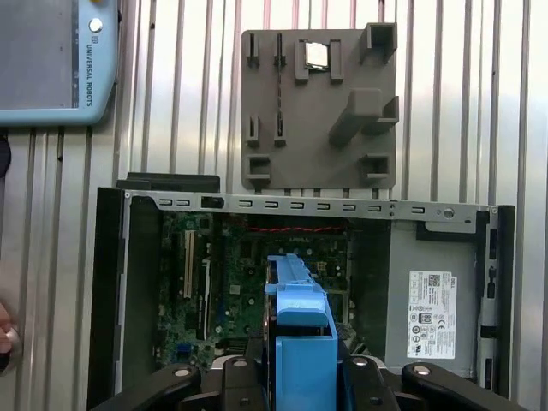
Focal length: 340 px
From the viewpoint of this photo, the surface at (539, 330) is 45.5 cm away.
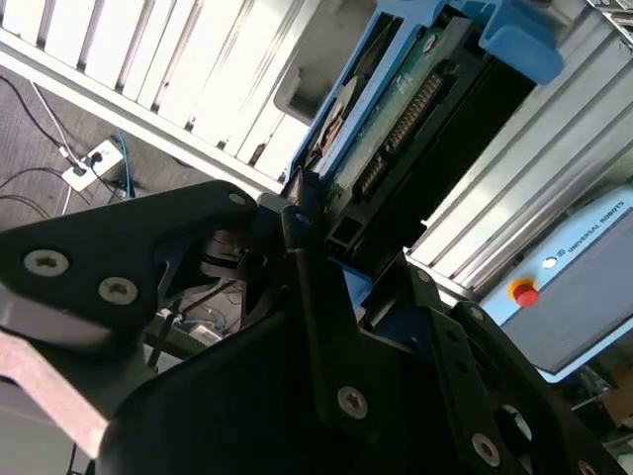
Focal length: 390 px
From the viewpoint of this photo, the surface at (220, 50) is 39.6 cm away.
